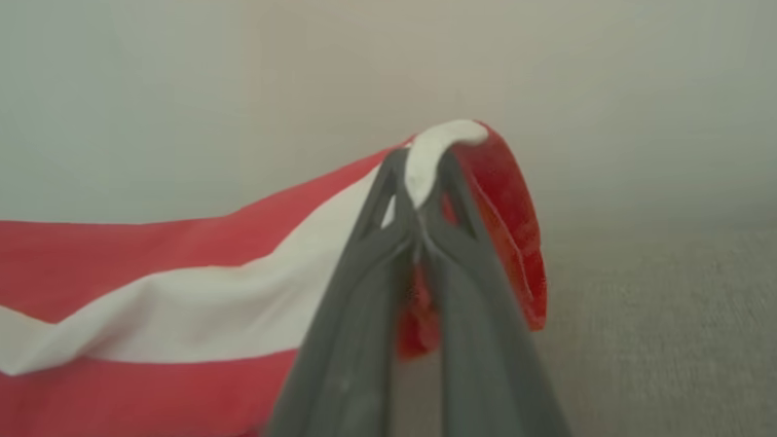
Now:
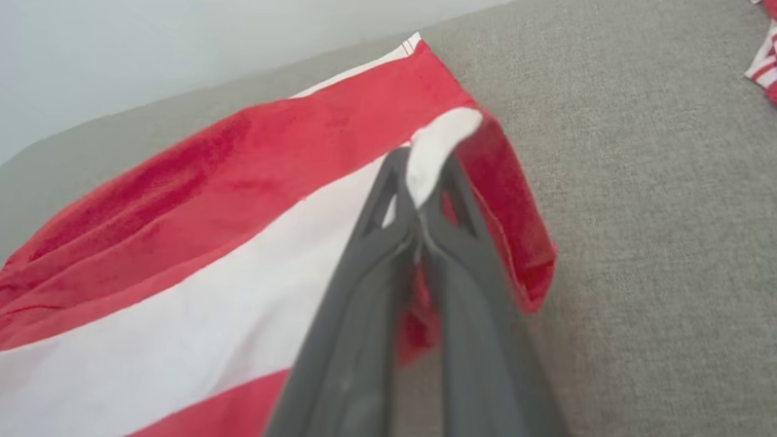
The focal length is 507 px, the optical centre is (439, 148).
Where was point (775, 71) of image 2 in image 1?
out of view
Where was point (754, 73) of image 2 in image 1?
out of view
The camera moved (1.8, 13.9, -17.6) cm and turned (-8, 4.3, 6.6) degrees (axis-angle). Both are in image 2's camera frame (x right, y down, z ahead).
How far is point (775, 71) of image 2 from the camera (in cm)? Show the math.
Same point in image 1: out of view, so can't triangulate
Depth ≈ 23.5 cm
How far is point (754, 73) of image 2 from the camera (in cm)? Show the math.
Same point in image 1: out of view, so can't triangulate
Depth ≈ 24.4 cm
